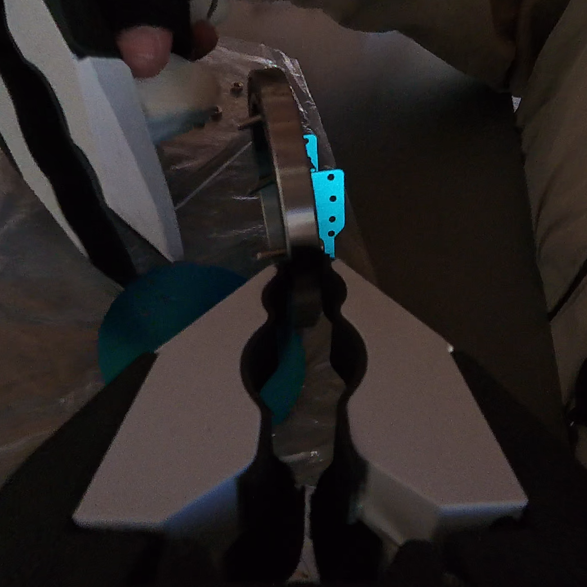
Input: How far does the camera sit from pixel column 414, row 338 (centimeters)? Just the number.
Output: 9.8
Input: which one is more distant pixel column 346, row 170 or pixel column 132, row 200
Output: pixel column 346, row 170
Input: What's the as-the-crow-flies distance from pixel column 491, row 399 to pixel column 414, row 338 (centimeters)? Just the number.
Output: 2.2
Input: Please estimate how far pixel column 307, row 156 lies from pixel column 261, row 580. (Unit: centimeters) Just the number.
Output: 13.4
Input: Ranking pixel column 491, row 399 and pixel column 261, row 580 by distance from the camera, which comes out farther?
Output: pixel column 261, row 580
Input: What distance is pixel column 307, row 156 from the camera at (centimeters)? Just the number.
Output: 13.6
